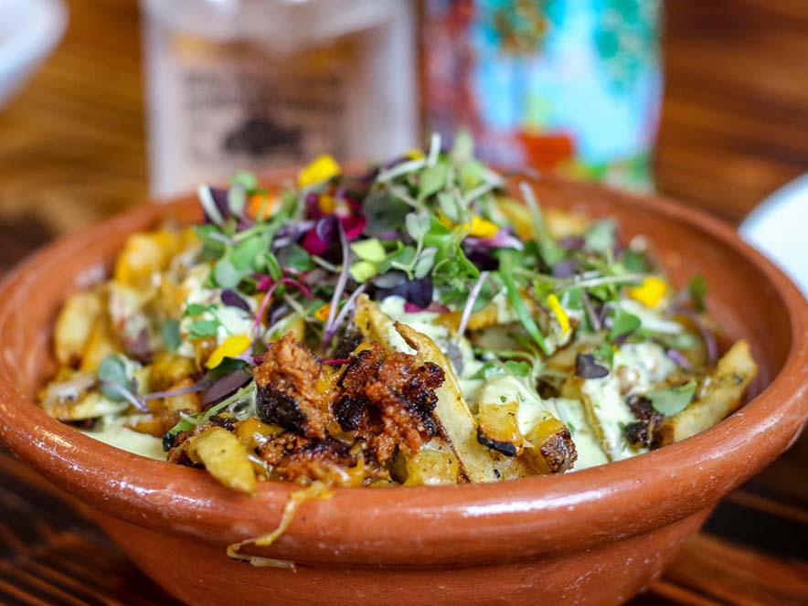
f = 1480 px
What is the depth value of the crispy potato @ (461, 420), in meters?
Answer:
0.357 m
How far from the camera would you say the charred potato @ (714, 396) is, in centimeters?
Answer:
38.9 cm
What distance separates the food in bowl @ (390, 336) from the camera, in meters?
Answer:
0.373 m
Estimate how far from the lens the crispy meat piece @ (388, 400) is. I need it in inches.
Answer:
13.5 in
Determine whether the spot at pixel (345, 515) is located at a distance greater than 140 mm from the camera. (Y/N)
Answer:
Y
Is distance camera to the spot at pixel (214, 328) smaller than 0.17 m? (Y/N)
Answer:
N
